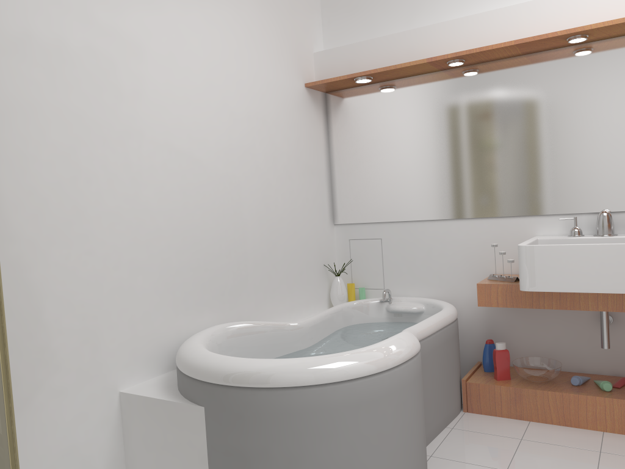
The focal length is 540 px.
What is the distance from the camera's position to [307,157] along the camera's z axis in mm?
3415

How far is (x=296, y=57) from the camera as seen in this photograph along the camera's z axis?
3340mm

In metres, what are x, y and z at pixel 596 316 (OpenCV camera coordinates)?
(1.52, 0.44, 2.90)

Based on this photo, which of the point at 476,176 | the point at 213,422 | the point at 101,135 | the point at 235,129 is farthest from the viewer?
the point at 476,176

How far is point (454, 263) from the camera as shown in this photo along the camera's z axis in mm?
3281

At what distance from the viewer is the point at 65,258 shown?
1967 mm

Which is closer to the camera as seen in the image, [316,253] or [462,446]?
[462,446]

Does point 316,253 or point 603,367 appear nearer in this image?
point 603,367

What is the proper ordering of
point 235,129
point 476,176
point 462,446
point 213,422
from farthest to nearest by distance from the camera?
point 476,176, point 235,129, point 462,446, point 213,422

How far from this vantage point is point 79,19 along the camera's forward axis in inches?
80.5

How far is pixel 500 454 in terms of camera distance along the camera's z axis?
8.03 ft

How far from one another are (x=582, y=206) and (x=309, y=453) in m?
2.02

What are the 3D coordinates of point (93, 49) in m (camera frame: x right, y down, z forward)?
(-0.85, -0.71, 2.10)

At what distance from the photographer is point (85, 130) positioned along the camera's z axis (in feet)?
6.74

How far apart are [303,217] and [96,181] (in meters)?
1.49

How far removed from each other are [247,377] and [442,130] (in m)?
2.07

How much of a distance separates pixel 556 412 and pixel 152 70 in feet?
8.27

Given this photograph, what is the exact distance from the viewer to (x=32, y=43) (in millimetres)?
1883

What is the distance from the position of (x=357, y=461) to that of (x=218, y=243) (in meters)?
1.27

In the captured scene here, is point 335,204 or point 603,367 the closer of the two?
point 603,367

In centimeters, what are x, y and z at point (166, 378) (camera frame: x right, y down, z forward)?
(-62, 61, 229)

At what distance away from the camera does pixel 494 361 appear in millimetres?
2943

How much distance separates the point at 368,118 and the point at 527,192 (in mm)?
1088
